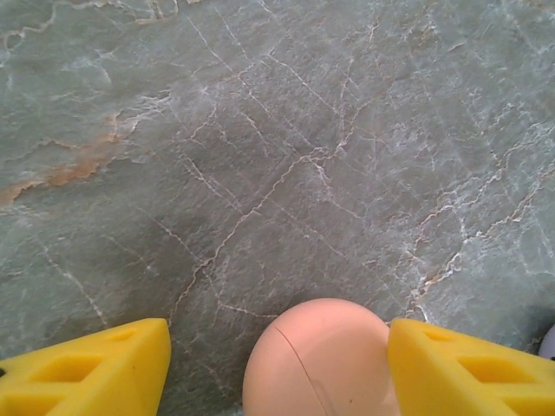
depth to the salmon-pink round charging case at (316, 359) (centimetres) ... 9
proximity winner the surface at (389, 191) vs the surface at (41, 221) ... surface at (41, 221)
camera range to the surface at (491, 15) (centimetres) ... 15
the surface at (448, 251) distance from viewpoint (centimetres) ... 13
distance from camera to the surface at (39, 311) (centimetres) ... 9
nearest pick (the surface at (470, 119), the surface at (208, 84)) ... surface at (208, 84)
